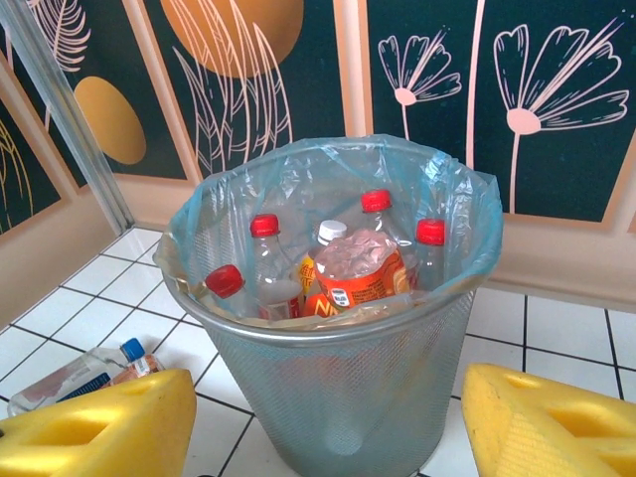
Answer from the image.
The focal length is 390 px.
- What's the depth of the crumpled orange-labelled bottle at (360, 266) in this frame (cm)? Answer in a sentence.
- The crumpled orange-labelled bottle at (360, 266) has a depth from the camera of 26.6 cm.
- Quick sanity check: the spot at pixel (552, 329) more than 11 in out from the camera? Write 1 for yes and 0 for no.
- 1
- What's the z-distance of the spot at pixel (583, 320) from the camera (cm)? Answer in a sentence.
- Looking through the camera, the spot at pixel (583, 320) is about 52.9 cm away.
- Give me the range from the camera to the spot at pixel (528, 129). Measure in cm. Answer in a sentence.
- The estimated depth of the spot at pixel (528, 129) from the camera is 48.3 cm.
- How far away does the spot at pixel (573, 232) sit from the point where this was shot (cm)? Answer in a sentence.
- From the viewpoint of this photo, the spot at pixel (573, 232) is 53.6 cm away.
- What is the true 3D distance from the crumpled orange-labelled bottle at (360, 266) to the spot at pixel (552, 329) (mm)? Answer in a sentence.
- The actual distance between the crumpled orange-labelled bottle at (360, 266) and the spot at pixel (552, 329) is close to 400 mm.
